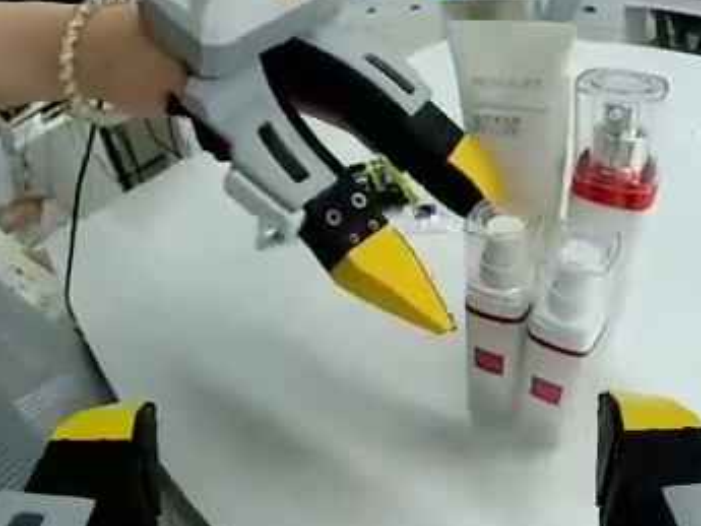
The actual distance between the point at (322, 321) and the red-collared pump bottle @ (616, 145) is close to 9.0 in.
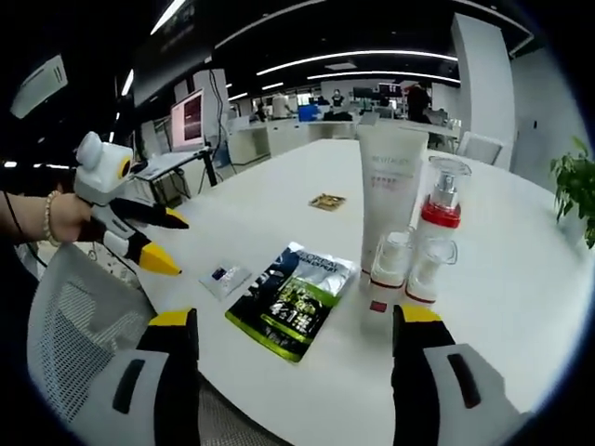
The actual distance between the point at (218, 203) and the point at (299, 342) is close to 17.7 in.
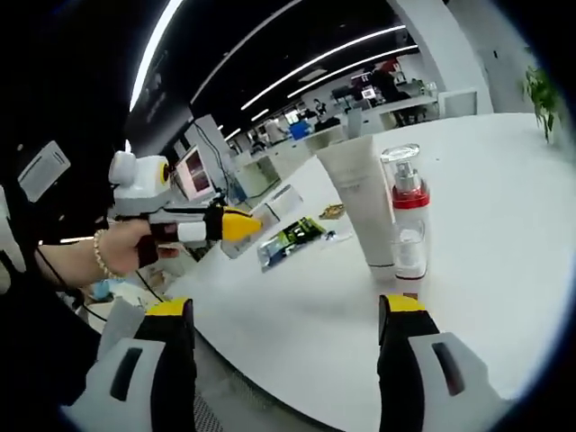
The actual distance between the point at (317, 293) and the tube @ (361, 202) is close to 6.5 in.
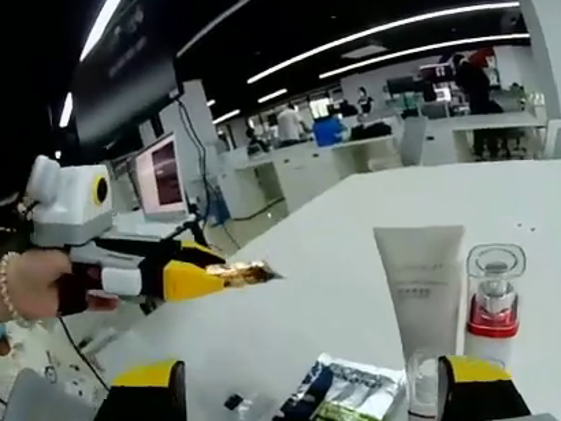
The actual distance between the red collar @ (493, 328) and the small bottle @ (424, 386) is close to 2.2 in.
